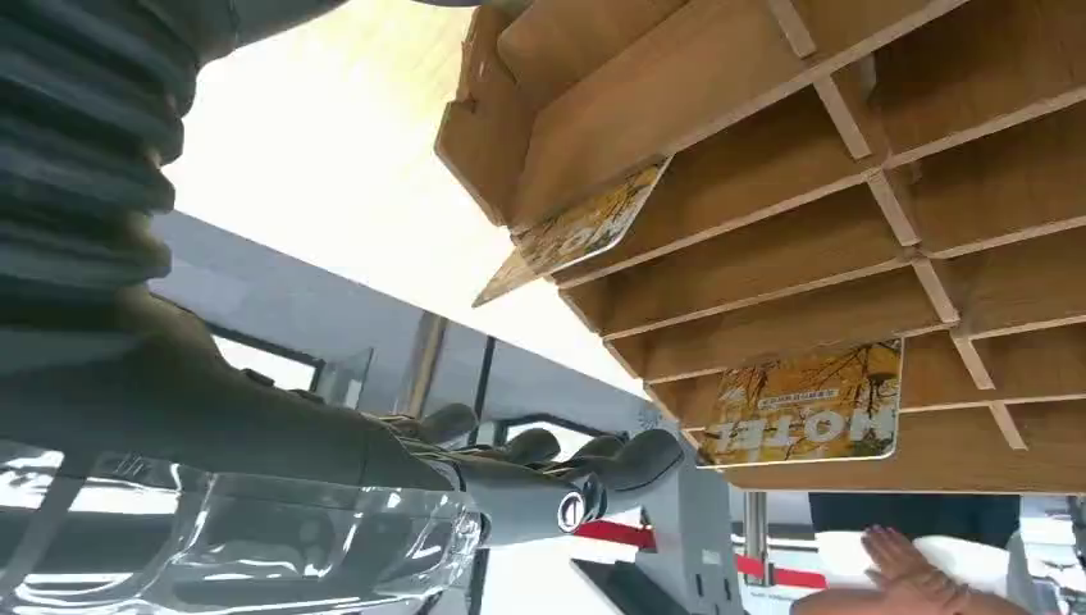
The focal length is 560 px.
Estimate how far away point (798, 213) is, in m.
0.158
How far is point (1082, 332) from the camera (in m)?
0.137
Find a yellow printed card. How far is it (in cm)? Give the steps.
Pixel: (808, 406)
Opposite edges: (716, 408), (899, 398)
Size in the image = sqrt((899 - 716)^2 + (408 - 398)^2) = 183 px
Actual size: about 5.2 cm
Distance = focal length * actual size / size in the image = 560 * 5.2 / 183 = 15.9 cm
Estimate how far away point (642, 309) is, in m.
0.187
